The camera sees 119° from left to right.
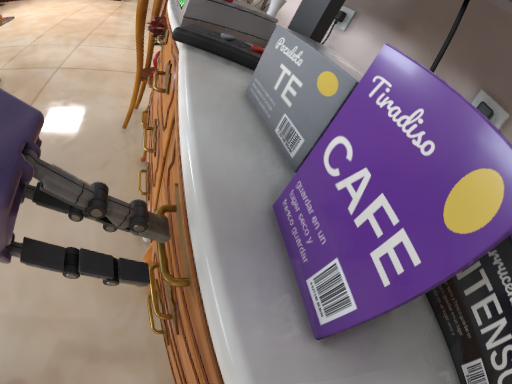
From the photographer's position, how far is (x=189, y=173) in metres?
0.107

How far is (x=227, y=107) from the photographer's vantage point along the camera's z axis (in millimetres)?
154

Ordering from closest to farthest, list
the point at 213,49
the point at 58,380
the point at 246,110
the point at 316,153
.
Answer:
the point at 316,153, the point at 246,110, the point at 213,49, the point at 58,380

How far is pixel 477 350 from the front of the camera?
2.88 inches

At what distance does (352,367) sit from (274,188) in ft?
0.284

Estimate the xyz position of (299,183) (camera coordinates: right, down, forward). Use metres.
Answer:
(0.016, -0.003, 0.092)

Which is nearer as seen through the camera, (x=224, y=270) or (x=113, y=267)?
(x=224, y=270)

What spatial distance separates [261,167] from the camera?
125mm

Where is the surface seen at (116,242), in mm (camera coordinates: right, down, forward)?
(-526, 190, 811)

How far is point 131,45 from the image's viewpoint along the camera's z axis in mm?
2029

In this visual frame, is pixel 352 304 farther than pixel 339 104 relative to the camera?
No

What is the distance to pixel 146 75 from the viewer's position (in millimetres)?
1069

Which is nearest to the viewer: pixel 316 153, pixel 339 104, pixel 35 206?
pixel 316 153

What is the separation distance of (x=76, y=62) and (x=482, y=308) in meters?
2.419

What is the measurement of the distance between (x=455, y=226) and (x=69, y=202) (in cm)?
18.2

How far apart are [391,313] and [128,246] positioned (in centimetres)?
92.3

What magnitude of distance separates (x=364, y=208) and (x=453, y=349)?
0.394 feet

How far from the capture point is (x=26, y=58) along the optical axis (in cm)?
124.5

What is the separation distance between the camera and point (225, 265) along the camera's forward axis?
0.081m

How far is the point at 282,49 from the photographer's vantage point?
5.49 inches

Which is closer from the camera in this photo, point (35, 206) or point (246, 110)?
point (246, 110)

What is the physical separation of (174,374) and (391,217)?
1.637ft

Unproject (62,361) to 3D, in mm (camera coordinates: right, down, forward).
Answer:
(-590, 516, 454)
